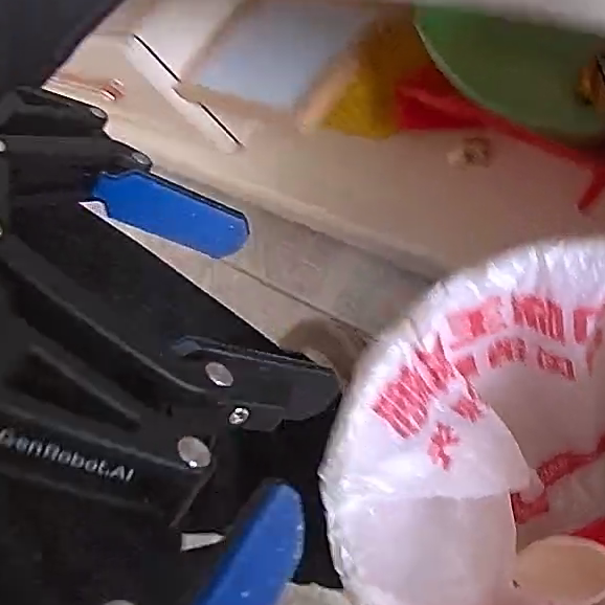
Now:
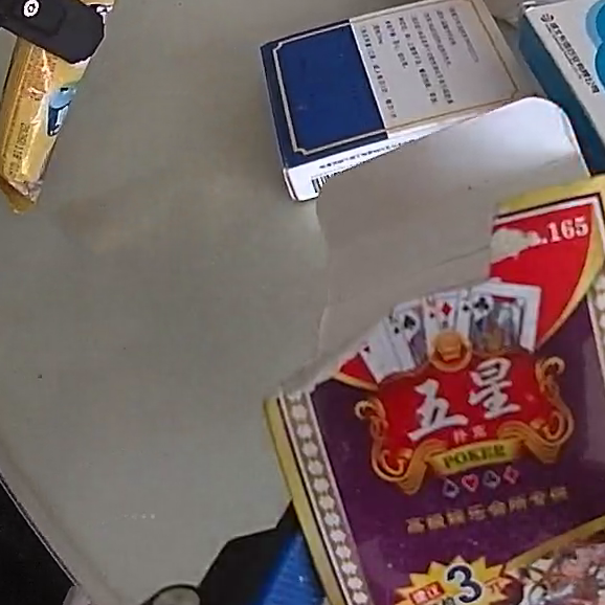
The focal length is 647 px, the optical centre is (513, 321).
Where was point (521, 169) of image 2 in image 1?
out of view
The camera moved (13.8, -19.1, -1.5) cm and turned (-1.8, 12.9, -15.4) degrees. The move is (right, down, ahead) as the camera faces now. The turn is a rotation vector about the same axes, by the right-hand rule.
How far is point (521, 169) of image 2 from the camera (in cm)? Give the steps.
Match in image 1: out of view, so can't triangulate
Depth ≈ 12.3 cm
